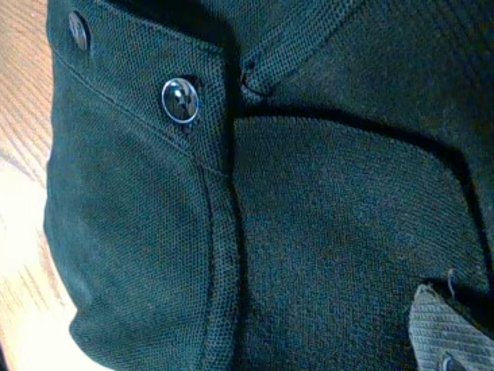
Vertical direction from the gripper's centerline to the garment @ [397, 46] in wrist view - up
